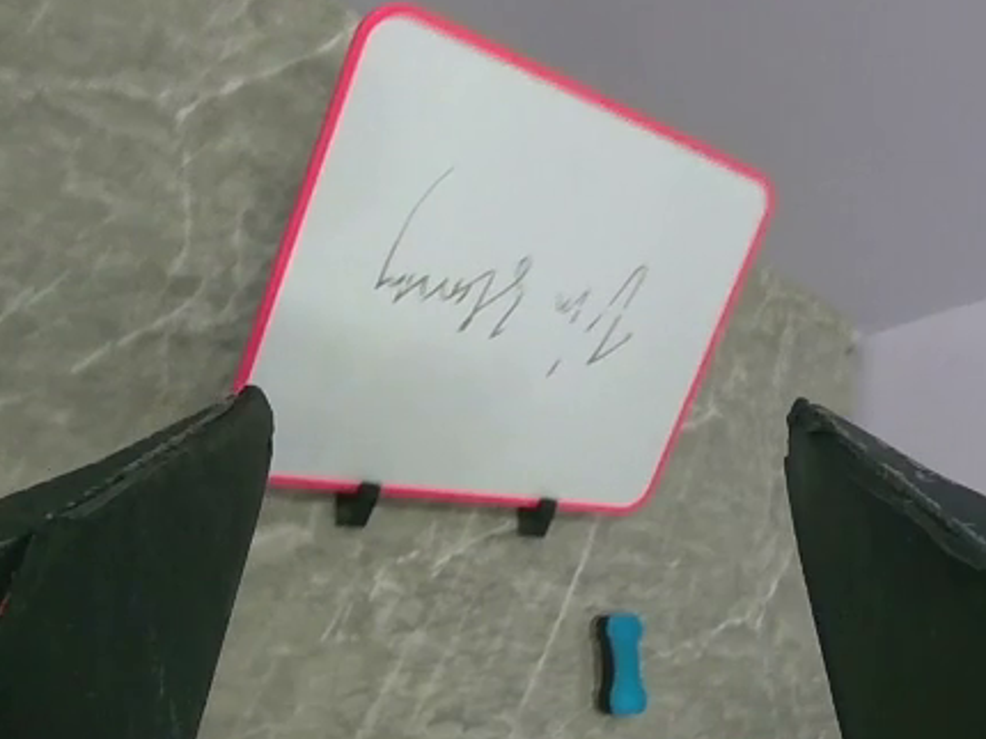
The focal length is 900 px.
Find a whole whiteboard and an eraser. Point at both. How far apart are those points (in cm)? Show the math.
Whole whiteboard: pixel (519, 294), depth ≈ 57.5 cm
Eraser: pixel (622, 664), depth ≈ 66.9 cm
Offset across the image ≈ 28.4 cm
Depth offset = 66.9 - 57.5 = 9.4 cm
Distance = √(offset across the image² + depth offset²) = √(28.4² + 9.4²) = 29.9 cm
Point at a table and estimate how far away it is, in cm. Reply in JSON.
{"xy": [37, 99], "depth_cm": 51.5}
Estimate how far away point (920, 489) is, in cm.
10.4
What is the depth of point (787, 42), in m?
0.694
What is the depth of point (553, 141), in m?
0.549
